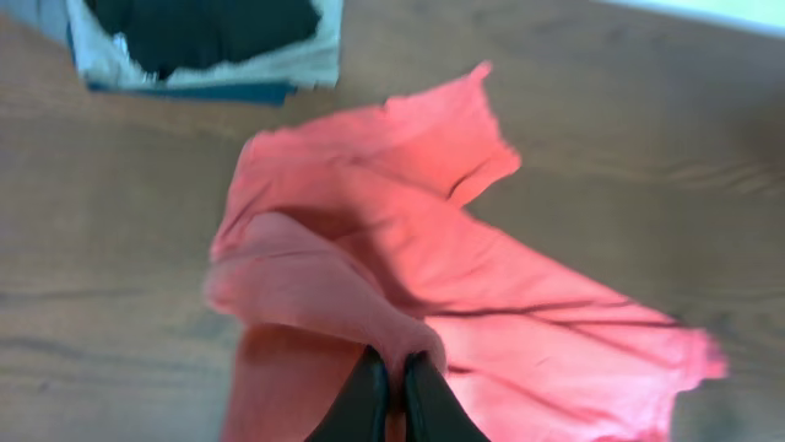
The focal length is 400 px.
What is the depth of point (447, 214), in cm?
48.7
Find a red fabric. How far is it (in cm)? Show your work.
Location: (405, 151)
Edge pixels: (465, 77), (465, 408)
Size in pixels = 408 - 77 = 331 px
Physical size ≈ 42.2 cm
Distance from the camera = focal length * physical size / size in pixels = 400 * 42.2 / 331 = 51.0 cm
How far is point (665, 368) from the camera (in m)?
0.49
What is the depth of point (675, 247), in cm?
54.6
